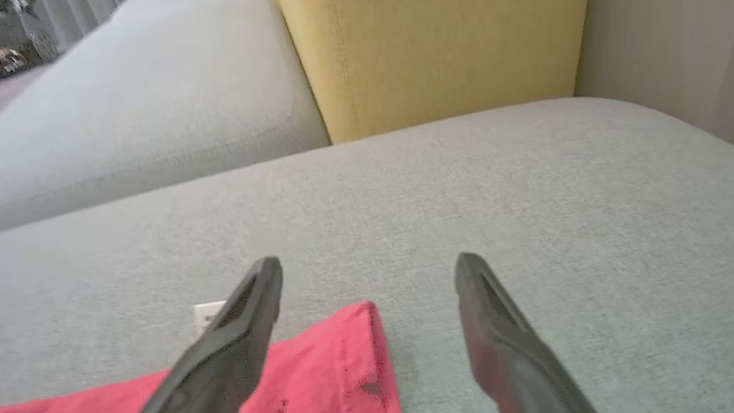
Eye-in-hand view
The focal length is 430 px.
Prompt: What's the front-to-back distance from point [643, 373] to point [328, 21], relative to the camera?
Response: about 281 mm

Prompt: Point [514, 219] vs point [183, 190], which is nearer the lens?
Response: point [514, 219]

Prompt: Depth-wise, point [59, 168] or point [671, 327]: which comes first?
Response: point [671, 327]

